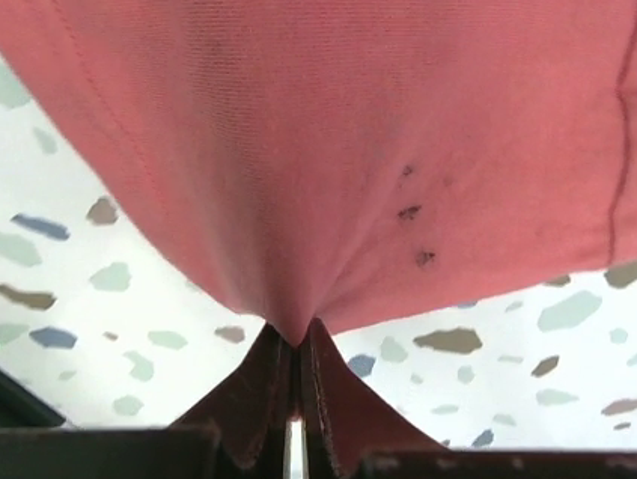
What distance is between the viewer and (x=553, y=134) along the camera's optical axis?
0.162m

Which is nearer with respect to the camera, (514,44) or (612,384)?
(514,44)

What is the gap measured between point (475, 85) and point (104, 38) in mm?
87

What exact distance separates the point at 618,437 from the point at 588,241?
0.144 meters

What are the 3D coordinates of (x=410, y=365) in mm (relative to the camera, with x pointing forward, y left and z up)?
(232, -36, -49)

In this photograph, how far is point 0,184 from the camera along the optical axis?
6.45 inches

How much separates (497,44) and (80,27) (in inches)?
3.73

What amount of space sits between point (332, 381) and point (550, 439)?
0.221 m

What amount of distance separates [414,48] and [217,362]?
0.140 meters

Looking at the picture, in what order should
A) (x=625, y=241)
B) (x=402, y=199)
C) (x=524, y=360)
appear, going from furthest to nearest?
(x=524, y=360)
(x=625, y=241)
(x=402, y=199)

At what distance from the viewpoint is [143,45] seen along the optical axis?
0.131m

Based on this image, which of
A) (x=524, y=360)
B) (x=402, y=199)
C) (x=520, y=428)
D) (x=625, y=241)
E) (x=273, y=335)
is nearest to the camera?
(x=273, y=335)

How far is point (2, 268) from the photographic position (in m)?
0.185

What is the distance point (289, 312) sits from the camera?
0.146 meters

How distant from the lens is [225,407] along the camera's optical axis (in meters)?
0.087

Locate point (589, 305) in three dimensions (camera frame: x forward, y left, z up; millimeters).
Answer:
(215, -97, -24)

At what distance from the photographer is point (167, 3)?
0.410 ft

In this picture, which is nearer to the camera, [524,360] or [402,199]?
[402,199]

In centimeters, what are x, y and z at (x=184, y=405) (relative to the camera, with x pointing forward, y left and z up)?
(24.2, 5.6, -6.9)

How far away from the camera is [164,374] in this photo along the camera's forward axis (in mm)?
228

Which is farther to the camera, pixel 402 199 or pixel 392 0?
pixel 402 199

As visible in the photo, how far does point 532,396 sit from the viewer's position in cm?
25.4

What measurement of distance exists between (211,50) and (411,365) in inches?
5.88
